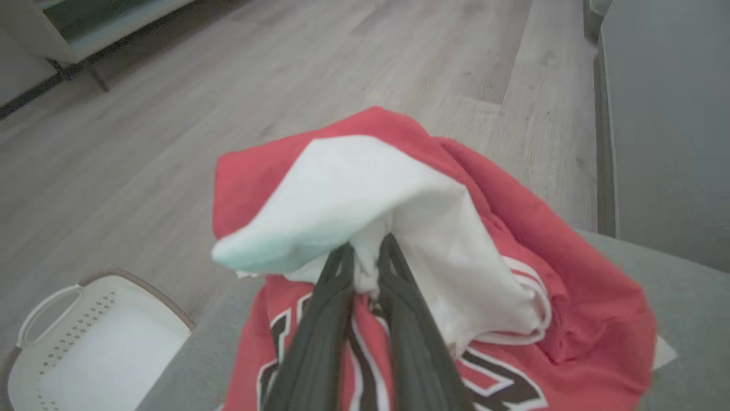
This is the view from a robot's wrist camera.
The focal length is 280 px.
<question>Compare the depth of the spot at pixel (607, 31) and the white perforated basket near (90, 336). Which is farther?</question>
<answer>spot at pixel (607, 31)</answer>
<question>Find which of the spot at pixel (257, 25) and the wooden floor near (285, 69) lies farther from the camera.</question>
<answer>spot at pixel (257, 25)</answer>
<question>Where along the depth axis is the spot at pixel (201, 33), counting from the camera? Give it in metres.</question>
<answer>1.459</answer>
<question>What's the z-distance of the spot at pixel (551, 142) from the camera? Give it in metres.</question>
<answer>0.795</answer>
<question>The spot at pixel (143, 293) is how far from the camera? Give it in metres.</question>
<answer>0.493</answer>
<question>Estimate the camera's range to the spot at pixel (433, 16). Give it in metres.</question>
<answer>1.344</answer>
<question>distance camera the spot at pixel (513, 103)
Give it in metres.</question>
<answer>0.909</answer>
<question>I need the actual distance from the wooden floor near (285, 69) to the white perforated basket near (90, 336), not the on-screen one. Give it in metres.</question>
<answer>1.095</answer>
